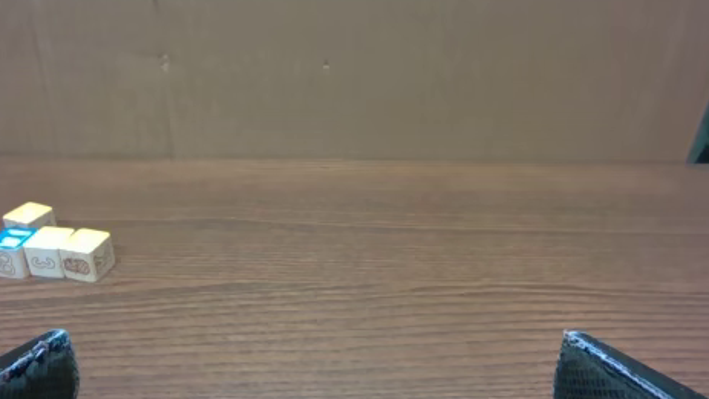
1. Between the spot at (627, 123) and the spot at (106, 12), what's closest to the camera?
a. the spot at (627, 123)
b. the spot at (106, 12)
b
2. Between the spot at (167, 223) and the spot at (388, 118), what's closest to the camera?
a. the spot at (388, 118)
b. the spot at (167, 223)
b
3. Between the spot at (536, 196) and the spot at (55, 239), what's closest to the camera?
a. the spot at (536, 196)
b. the spot at (55, 239)
b
4. What's the camera's distance to the spot at (328, 16)?
a. 84.0cm
b. 55.8cm
c. 126.6cm
d. 190.7cm
b
5. How far does the spot at (106, 12) sit from the spot at (627, 123)?
a. 247.5cm
b. 127.0cm
c. 65.1cm
d. 33.4cm
c
6. how far the spot at (388, 118) from the spot at (328, 16)
a. 9.7cm
b. 6.4cm
c. 14.5cm
c
